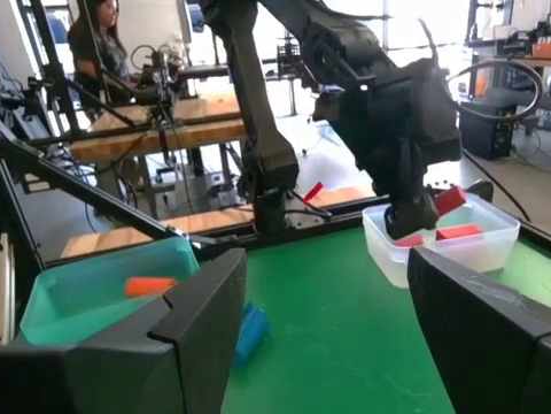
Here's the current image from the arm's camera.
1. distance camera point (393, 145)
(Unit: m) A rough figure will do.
0.40 metres.
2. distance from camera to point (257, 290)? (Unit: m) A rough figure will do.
0.51 metres.
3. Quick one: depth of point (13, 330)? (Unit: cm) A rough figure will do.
48 centimetres.
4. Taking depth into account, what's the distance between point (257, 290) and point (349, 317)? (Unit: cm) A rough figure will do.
13 centimetres.
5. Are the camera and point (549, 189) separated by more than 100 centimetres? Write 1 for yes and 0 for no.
1
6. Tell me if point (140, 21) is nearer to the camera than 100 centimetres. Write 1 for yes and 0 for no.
0
